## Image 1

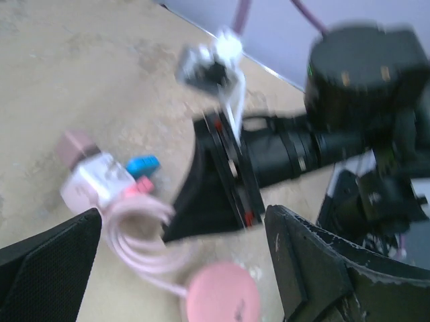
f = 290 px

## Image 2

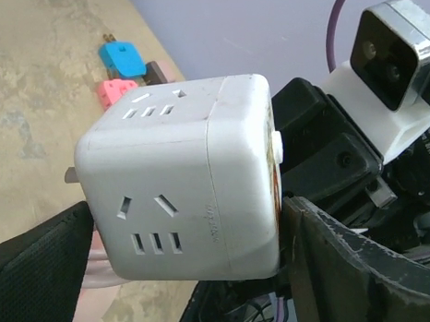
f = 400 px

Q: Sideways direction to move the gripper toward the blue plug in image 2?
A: Left
